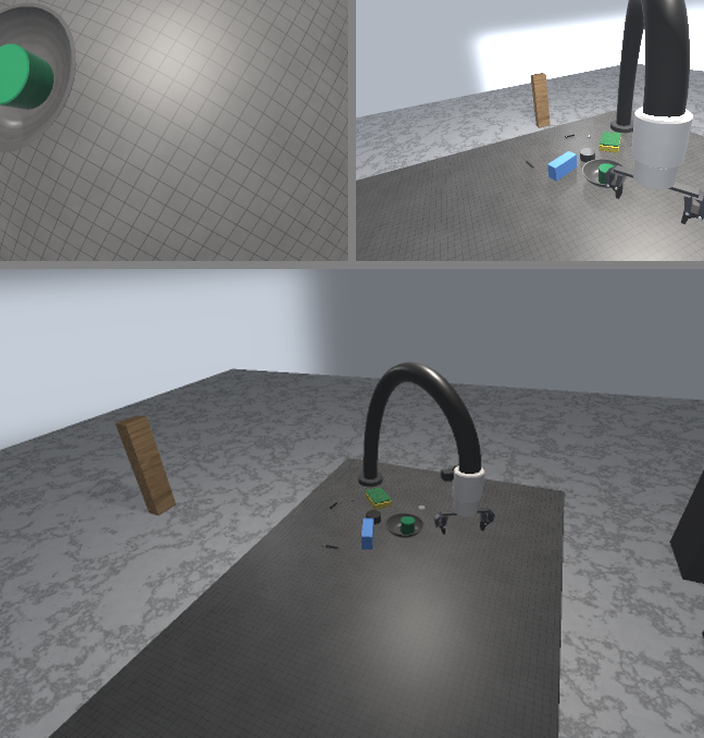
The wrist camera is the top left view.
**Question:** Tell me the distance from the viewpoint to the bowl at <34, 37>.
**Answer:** ~18.5 cm

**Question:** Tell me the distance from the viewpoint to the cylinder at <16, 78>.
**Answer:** ~14.7 cm

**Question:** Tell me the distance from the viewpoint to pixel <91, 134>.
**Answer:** ~19.0 cm

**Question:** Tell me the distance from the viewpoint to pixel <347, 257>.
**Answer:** ~18.8 cm

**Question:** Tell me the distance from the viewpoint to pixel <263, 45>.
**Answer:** ~19.3 cm

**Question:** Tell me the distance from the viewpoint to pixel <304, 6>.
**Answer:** ~19.5 cm

